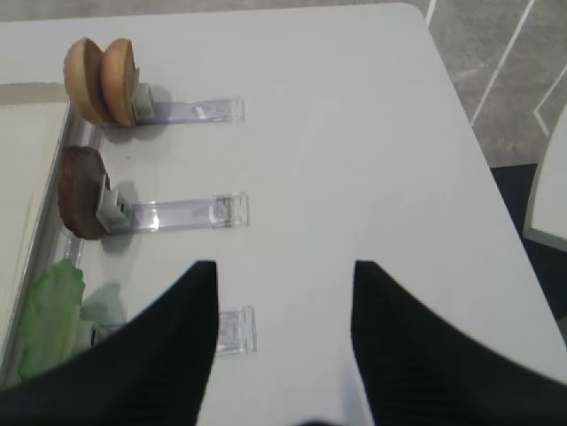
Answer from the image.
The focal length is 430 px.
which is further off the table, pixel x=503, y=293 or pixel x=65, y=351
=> Pixel x=65, y=351.
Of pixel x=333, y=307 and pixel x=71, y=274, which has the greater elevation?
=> Pixel x=71, y=274.
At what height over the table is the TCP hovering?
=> 267 millimetres.
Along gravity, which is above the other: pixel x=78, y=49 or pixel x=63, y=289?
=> Pixel x=78, y=49.
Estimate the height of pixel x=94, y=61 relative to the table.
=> 85 millimetres.
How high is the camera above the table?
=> 383 millimetres.
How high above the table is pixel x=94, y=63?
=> 84 millimetres.
